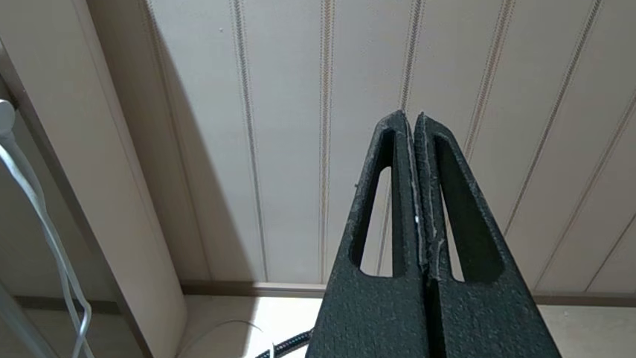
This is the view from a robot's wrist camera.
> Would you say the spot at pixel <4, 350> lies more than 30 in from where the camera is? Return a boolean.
true
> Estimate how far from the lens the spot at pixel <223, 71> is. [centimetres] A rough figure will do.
about 73 cm
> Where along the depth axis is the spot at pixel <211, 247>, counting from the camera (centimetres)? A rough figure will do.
about 107 cm
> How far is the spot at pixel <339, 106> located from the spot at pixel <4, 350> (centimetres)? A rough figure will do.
about 87 cm
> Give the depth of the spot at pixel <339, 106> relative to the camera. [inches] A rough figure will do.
about 29 in
